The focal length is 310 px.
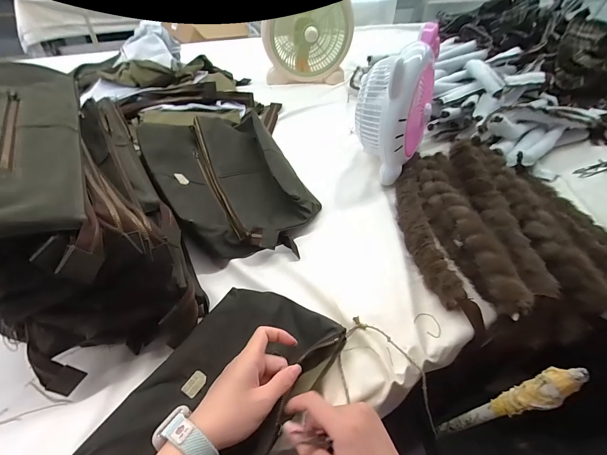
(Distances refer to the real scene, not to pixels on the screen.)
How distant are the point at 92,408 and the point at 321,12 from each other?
1122 mm

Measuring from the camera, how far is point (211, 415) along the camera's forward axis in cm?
30.9

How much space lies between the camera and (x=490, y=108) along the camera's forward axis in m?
0.74

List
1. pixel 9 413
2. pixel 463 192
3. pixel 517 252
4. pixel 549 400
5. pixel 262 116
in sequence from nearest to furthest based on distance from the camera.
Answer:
pixel 549 400 < pixel 9 413 < pixel 517 252 < pixel 463 192 < pixel 262 116

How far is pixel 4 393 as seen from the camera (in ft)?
1.23

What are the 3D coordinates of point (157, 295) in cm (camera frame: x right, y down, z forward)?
(-17.7, 8.3, 37.5)

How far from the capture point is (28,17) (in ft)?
5.01

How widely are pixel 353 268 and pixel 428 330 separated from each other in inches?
5.72

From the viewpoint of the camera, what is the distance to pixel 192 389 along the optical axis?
373 millimetres

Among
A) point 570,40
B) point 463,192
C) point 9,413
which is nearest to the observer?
point 9,413

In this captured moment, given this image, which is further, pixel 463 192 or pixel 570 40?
pixel 570 40

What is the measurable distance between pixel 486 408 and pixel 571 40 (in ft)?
4.50

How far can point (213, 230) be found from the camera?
1.621 feet

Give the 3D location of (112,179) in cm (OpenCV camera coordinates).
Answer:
(-24.9, -6.3, 40.2)

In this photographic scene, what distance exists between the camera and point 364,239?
573 millimetres

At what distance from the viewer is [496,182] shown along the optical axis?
0.63 metres

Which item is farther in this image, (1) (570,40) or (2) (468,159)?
(1) (570,40)

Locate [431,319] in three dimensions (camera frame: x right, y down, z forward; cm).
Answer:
(19.5, 14.1, 47.3)

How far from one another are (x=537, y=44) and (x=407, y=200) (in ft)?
3.94

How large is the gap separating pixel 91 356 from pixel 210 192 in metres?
0.31

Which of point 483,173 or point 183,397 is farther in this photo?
point 483,173

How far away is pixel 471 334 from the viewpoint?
46.3 centimetres

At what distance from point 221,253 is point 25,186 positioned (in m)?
0.25
